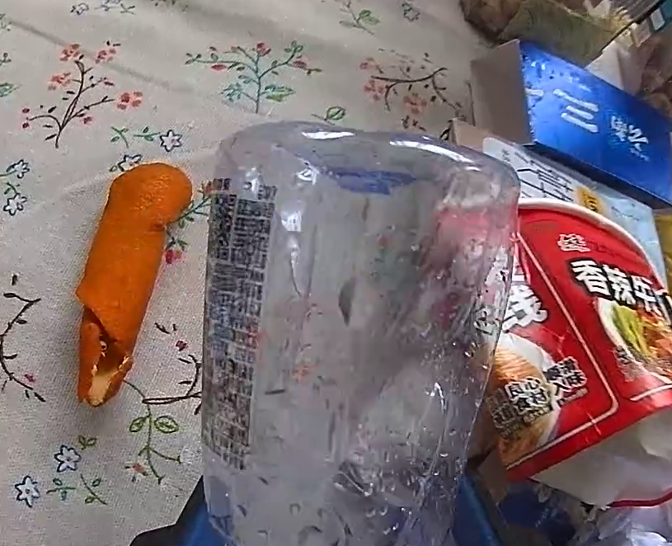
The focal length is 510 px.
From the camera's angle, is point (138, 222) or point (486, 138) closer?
point (138, 222)

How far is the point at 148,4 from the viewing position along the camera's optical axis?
8.44 inches

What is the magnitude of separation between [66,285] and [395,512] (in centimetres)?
13.4

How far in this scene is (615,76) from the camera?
30.7cm

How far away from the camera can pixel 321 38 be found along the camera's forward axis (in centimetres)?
23.0

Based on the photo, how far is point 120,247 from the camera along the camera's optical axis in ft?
0.50

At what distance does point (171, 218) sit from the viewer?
6.62 inches

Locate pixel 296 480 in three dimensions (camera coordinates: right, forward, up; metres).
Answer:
(-0.007, 0.088, -0.038)

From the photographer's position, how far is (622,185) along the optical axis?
0.700 feet

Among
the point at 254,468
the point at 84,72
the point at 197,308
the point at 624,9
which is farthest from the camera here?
the point at 624,9

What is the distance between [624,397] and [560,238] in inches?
2.34

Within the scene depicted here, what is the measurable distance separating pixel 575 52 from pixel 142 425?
30.8cm

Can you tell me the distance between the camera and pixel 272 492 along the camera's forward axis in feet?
0.29

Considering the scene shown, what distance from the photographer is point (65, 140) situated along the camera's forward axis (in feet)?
0.59

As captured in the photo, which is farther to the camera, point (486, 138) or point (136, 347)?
point (486, 138)

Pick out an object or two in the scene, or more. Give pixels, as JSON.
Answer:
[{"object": "clear plastic bottle", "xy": [343, 410]}]

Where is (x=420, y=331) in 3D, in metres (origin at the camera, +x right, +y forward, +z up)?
(0.015, 0.088, -0.010)

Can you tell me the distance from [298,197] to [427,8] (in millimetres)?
234
